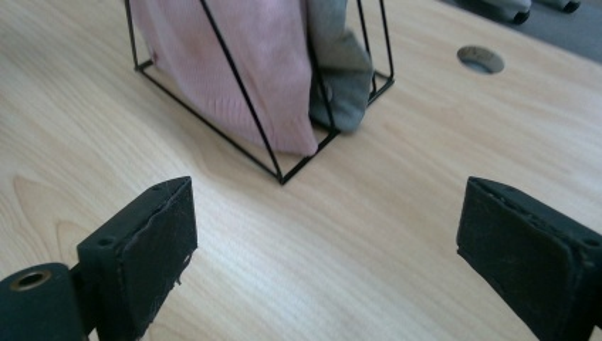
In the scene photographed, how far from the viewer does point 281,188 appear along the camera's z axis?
0.226m

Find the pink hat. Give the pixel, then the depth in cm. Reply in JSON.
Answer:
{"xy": [242, 64], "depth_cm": 19.2}

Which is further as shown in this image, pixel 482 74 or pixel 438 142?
pixel 482 74

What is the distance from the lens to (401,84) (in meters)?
0.299

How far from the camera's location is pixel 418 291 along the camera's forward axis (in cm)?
18.5

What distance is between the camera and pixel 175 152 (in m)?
0.240

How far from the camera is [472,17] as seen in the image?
38.0 centimetres

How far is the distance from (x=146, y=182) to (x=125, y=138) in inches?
1.96

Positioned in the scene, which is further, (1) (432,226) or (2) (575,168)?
(2) (575,168)

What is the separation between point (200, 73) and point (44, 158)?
0.136 m

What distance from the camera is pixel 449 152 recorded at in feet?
0.831

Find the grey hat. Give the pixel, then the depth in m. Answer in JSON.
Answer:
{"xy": [341, 70], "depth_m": 0.223}

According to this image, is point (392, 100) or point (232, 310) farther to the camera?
point (392, 100)

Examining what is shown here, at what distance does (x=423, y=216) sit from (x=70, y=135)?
0.911ft

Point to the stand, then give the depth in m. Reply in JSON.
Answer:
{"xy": [280, 174], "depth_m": 0.225}

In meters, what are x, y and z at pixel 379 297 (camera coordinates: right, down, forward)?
(0.047, 0.075, 0.182)

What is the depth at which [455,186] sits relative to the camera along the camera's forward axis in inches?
9.20

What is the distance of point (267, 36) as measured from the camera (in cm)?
17.3

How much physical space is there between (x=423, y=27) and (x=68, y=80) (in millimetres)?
376

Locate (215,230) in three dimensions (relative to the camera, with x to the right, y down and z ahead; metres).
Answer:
(-0.056, 0.040, 0.204)
